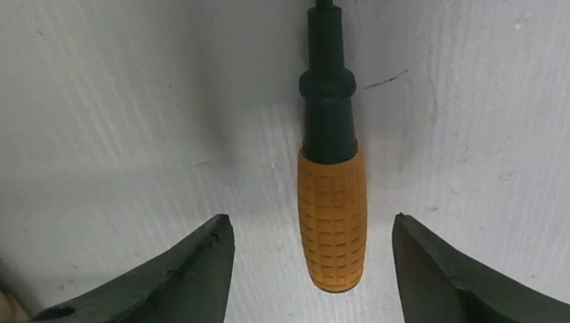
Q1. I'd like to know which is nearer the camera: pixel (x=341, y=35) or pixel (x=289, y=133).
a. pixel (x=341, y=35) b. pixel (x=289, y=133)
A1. a.

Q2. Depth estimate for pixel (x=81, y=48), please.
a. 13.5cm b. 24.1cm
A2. a.

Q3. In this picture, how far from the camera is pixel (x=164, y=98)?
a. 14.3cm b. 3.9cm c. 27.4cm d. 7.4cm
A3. a.

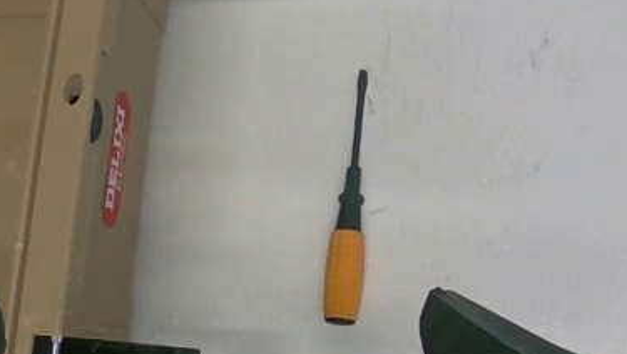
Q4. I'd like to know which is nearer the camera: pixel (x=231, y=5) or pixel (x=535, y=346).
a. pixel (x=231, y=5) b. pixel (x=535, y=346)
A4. b.

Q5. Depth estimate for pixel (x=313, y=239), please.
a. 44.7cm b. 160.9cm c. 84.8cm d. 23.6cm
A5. a.

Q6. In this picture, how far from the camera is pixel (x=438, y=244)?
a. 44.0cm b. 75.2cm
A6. a.

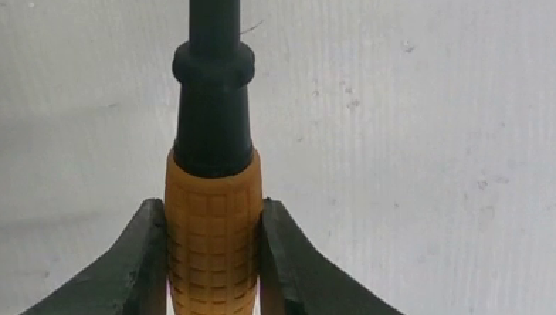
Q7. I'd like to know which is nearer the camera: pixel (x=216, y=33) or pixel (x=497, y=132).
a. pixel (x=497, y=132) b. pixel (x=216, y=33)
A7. b.

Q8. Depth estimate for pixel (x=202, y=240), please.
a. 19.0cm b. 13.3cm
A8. b.

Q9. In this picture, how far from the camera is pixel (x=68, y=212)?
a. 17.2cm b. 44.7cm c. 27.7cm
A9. c.

